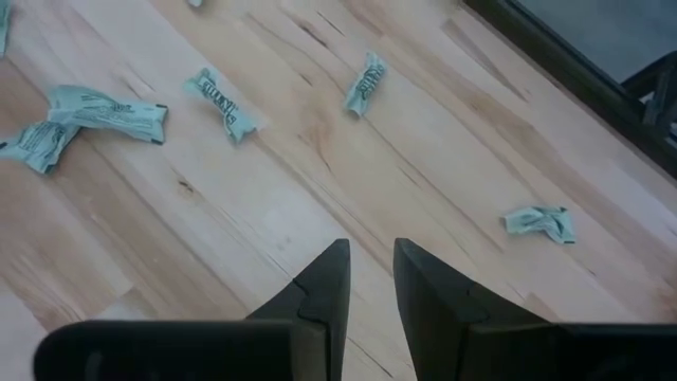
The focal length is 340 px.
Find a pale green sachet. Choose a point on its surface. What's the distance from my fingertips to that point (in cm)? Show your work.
Where the fingertips would meet: at (373, 251), depth ~ 10.9 cm
Pale green sachet: at (83, 107), depth ~ 20.9 cm
Ahead = object depth - fingertip depth = 20.9 - 10.9 = 10.0 cm
Right of the fingertips ~ -16.9 cm
Down from the fingertips ~ -7.1 cm
Distance = sqrt(ahead**2 + right**2 + down**2) = sqrt(10.0**2 + (-16.9)**2 + (-7.1)**2) = 20.9 cm
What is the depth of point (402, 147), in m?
0.259
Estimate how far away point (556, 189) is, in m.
0.274
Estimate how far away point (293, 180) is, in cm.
23.4
